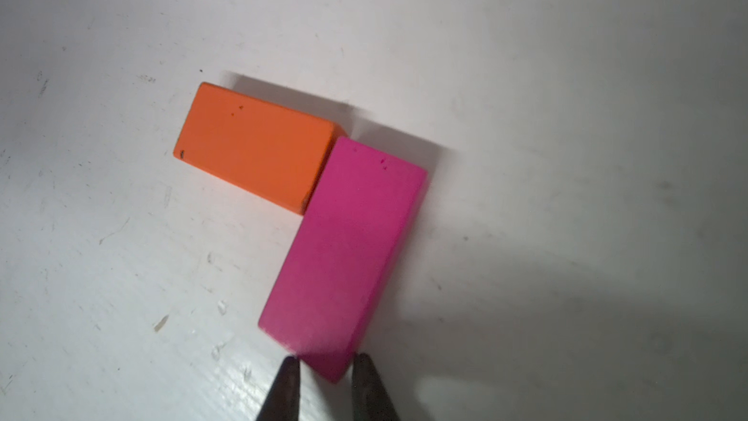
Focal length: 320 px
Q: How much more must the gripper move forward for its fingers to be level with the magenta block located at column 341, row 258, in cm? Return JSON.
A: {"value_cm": 1.1}
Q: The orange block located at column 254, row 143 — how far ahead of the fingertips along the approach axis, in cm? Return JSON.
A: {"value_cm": 4.0}
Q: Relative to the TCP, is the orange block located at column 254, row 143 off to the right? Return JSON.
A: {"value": false}
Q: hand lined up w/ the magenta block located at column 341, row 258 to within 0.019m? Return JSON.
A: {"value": false}
